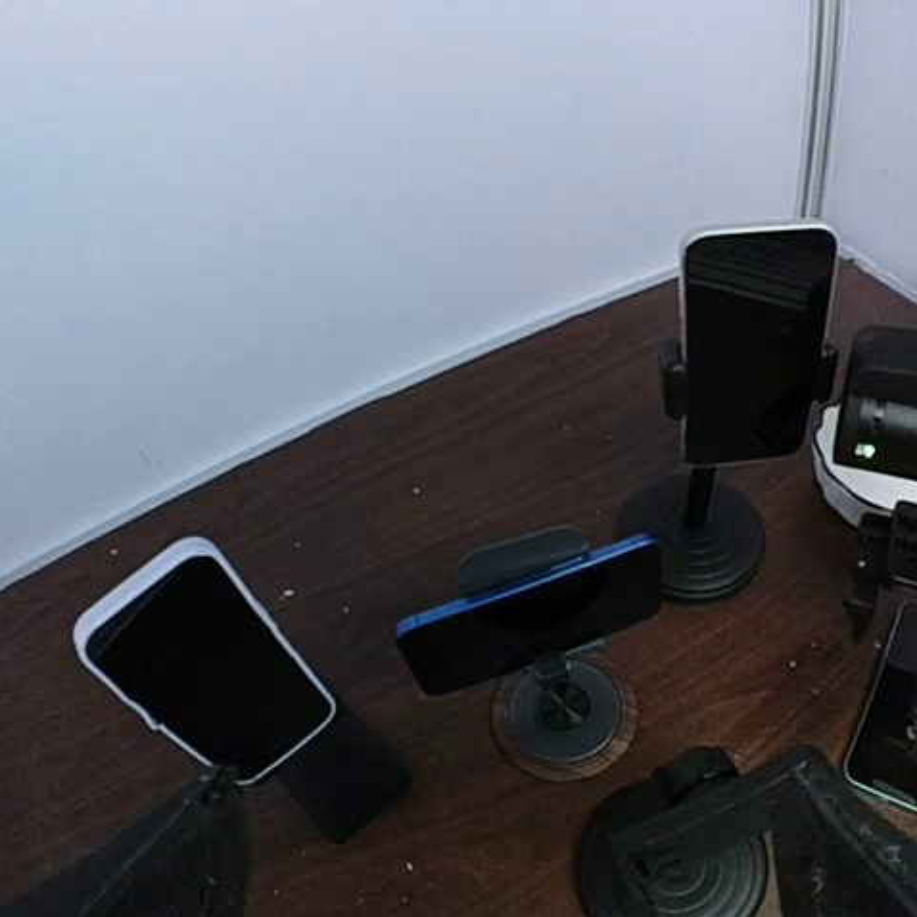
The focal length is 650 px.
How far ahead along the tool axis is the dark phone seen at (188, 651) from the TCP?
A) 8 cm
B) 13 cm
B)

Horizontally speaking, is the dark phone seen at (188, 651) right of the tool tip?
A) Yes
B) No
B)

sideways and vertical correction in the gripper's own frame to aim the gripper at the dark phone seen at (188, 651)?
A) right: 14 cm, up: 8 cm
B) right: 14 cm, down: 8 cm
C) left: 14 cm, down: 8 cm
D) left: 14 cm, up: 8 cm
C)

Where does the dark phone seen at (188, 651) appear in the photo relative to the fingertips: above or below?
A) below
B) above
B)

